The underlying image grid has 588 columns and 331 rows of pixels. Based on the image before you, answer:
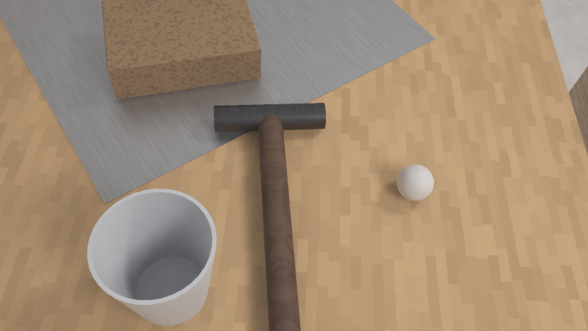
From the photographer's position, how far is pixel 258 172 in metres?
0.511

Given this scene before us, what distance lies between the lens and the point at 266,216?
0.461m

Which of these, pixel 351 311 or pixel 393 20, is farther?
pixel 393 20

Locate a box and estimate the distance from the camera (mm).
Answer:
(179, 41), 540 mm

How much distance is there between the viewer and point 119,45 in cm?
53.3

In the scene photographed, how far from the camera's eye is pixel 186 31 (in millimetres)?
549

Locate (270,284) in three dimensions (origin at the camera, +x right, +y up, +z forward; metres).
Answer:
(-0.019, -0.096, 0.426)

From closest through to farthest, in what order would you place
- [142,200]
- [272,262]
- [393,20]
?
[142,200] < [272,262] < [393,20]

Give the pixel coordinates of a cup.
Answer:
(155, 254)

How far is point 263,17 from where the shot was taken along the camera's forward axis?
631 millimetres

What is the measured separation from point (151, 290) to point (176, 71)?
0.222m

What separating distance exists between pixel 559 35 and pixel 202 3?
5.117 ft

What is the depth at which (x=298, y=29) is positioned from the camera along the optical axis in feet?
2.042

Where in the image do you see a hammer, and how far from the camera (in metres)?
[275, 201], 0.464 metres

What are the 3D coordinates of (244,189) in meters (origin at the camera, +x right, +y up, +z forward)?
(-0.047, -0.023, 0.499)

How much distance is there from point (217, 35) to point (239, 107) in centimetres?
8.6

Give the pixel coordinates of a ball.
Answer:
(415, 182)

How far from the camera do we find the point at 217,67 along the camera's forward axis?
1.793ft

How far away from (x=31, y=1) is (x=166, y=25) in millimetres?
196

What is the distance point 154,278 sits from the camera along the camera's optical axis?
44.3 centimetres

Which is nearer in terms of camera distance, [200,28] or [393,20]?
[200,28]
